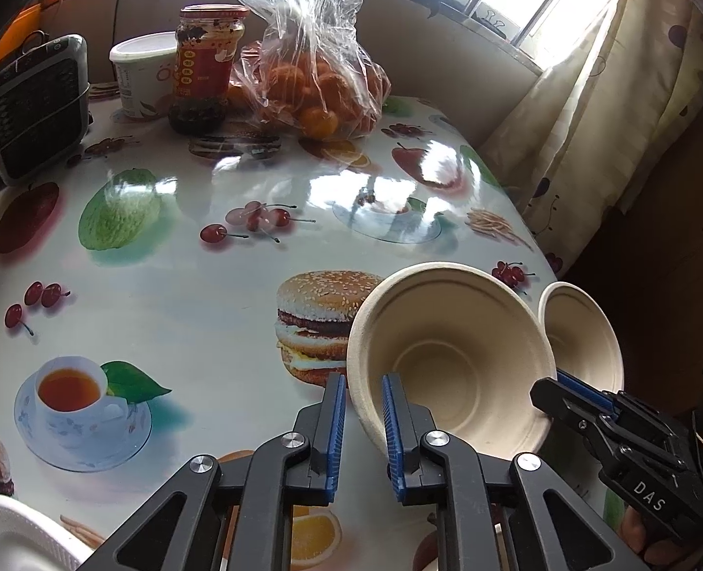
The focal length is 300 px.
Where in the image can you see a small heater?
(36,109)

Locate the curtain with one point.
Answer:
(606, 124)

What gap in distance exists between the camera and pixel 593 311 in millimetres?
228

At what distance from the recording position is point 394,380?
111 millimetres

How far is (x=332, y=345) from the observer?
0.18 meters

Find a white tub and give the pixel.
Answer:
[141,73]

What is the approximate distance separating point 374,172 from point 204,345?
0.24 metres

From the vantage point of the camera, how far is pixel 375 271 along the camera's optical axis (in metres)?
0.23

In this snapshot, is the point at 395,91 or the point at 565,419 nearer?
the point at 565,419

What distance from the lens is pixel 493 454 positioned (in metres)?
0.14

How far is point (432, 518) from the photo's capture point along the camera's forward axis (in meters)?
0.14

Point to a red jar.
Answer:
[207,61]

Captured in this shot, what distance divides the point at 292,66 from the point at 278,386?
0.989 feet

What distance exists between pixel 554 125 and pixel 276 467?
27.90 inches

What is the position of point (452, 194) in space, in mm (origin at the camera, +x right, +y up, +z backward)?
(117, 108, -327)

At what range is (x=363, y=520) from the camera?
12.8cm

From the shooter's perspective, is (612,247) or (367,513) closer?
(367,513)

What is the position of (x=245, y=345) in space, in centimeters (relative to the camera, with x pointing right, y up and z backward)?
(-6.1, -3.4, -16.3)

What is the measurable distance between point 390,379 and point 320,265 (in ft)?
0.39

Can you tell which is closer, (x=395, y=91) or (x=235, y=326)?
(x=235, y=326)

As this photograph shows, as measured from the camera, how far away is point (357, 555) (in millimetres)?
115
